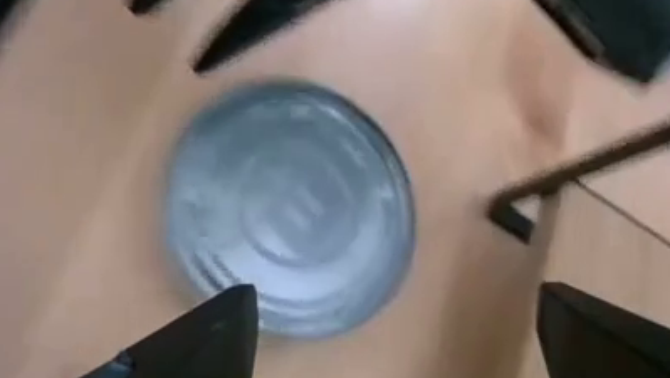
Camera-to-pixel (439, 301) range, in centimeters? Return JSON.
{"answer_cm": 22.8}
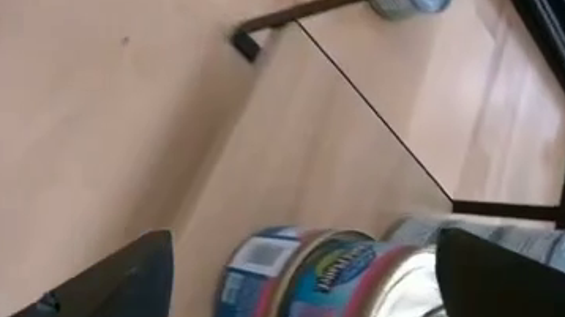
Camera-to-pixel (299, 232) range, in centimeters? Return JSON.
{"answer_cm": 23.4}
